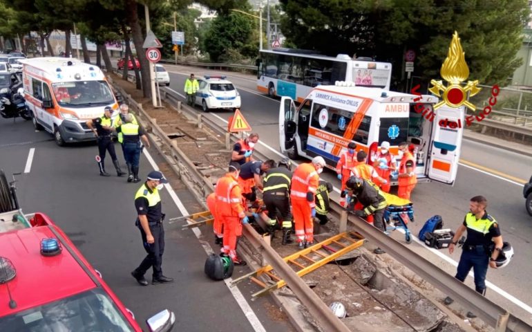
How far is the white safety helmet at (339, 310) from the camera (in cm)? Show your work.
Edge pixels: (333, 301), (344, 317)
Physical size ≈ 24.7 cm
Size in pixels = sqrt((344 - 333)^2 + (317 - 301)^2) = 19 px
Focal length ≈ 440 px
Depth = focal length * physical size / size in pixels = 440 * 24.7 / 19 = 572.0 cm
